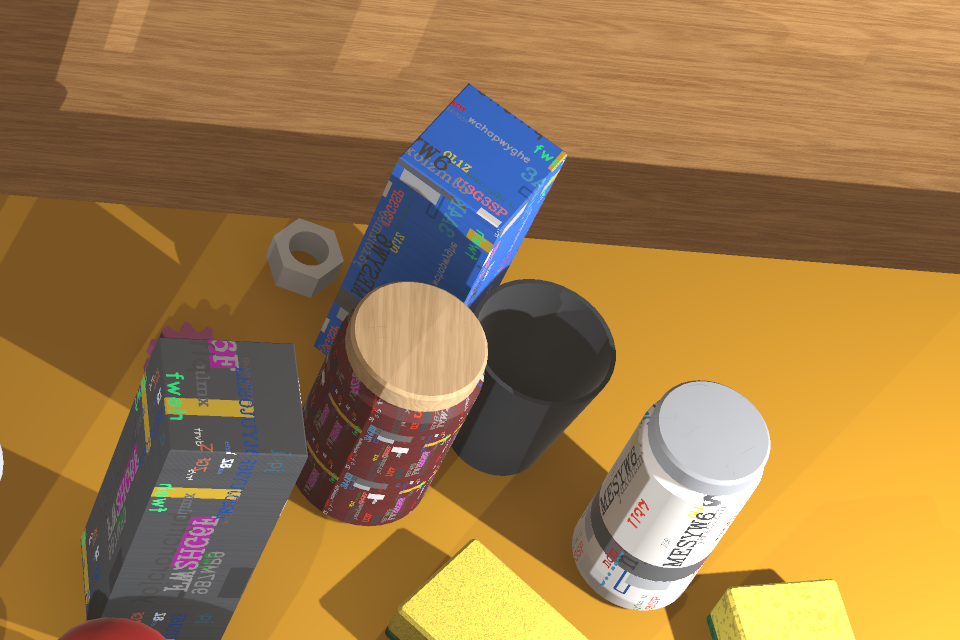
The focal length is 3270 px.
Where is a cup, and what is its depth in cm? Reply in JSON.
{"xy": [538, 363], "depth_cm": 193.1}
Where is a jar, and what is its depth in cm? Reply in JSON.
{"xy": [390, 402], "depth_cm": 177.5}
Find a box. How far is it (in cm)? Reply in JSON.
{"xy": [195, 485], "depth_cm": 165.0}
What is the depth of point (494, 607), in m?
1.837
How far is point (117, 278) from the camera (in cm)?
192.4
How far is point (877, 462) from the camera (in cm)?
201.3
